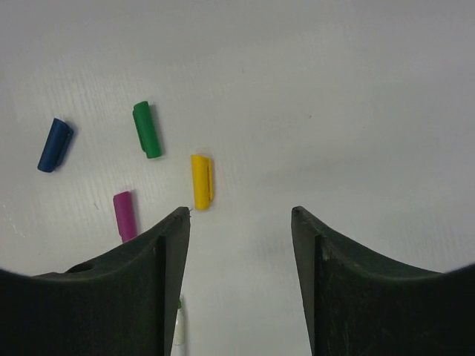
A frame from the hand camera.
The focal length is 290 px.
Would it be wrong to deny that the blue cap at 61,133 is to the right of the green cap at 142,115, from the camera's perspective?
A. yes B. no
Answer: B. no
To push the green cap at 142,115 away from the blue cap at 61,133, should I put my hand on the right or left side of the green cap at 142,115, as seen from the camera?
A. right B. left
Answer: B. left
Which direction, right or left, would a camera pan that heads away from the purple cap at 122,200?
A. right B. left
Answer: A. right
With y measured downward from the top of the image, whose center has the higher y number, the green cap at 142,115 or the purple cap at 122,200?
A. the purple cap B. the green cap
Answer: A. the purple cap
